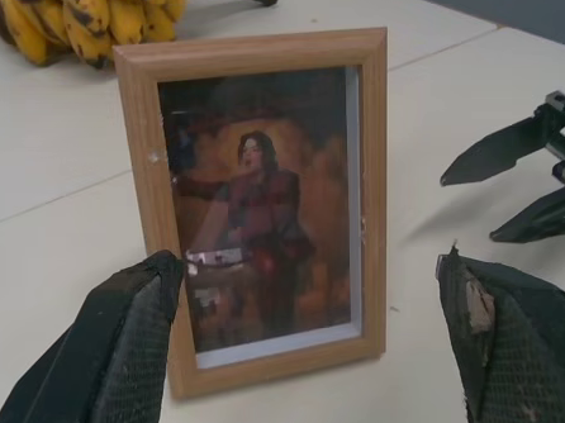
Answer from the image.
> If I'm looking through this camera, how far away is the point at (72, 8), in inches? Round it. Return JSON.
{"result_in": 17}
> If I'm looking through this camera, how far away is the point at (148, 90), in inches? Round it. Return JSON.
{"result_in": 8}
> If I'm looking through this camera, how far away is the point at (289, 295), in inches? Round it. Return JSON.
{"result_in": 9}
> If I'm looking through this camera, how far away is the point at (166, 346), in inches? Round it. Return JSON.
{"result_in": 4}
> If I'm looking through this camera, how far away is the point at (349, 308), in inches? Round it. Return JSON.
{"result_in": 10}
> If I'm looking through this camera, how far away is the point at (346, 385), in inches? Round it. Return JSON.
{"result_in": 10}
